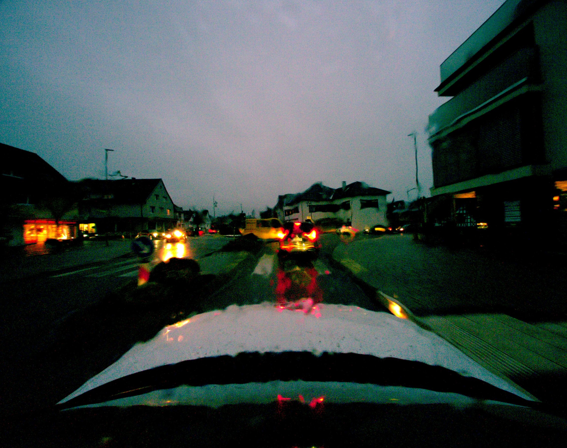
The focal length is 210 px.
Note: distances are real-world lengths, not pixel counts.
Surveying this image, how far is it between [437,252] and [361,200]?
3491cm

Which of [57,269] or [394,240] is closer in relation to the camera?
[57,269]

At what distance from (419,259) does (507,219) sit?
555cm

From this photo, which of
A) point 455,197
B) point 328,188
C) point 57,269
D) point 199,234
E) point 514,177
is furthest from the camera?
point 328,188

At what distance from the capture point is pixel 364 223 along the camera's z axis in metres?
42.1

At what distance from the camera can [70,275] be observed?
6.63 metres

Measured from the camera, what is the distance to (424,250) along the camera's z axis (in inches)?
384

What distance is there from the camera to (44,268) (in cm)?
778

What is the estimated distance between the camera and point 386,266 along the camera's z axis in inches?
267

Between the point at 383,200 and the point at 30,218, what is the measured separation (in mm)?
50512

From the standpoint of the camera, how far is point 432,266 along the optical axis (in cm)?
634

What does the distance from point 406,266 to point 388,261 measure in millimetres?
1034

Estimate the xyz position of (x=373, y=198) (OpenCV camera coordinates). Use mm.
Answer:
(17305, -4679, 42443)

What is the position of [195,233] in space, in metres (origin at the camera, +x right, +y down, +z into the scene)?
(-15.92, 1.84, 36.89)

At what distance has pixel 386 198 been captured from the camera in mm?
42510

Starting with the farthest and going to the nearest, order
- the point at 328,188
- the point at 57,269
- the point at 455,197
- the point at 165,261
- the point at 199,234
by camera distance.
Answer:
the point at 328,188, the point at 199,234, the point at 455,197, the point at 57,269, the point at 165,261

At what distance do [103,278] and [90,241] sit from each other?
35225mm

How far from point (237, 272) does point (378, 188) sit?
4245 centimetres

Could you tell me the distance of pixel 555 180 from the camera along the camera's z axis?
7.83 metres

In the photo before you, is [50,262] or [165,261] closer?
[165,261]

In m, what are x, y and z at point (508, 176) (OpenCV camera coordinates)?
(9.08, -1.89, 8.72)

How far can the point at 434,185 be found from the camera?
12.7 metres
